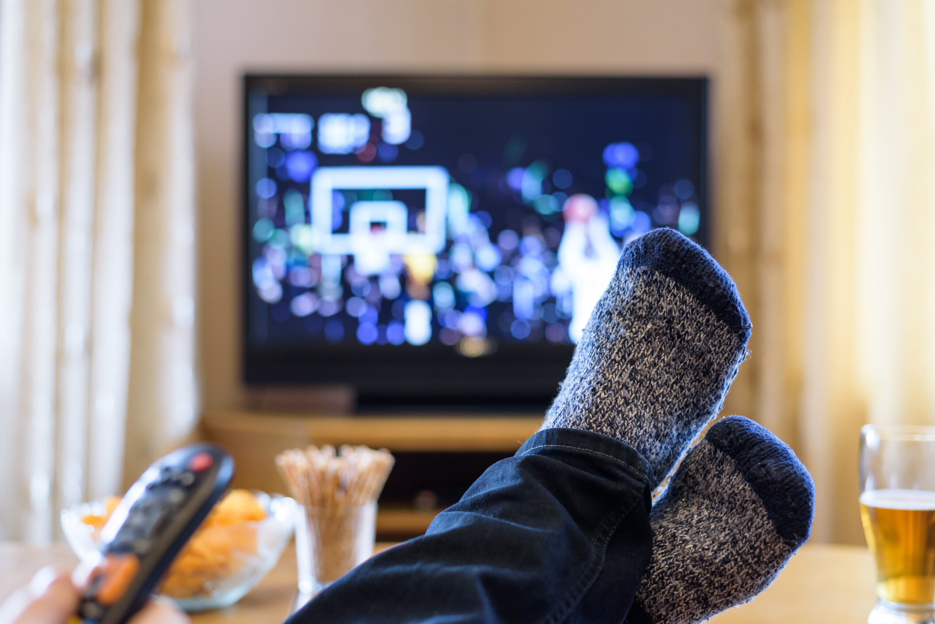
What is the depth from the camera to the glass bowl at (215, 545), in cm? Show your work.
Edge pixels: (64, 534), (295, 521)
Actual span across the view: about 18.0 cm
Span in pixels = sqrt((295 - 64)^2 + (534 - 521)^2) = 231 px
Focal length: about 820 px
Depth = focal length * actual span / span in pixels = 820 * 18.0 / 231 = 63.9 cm
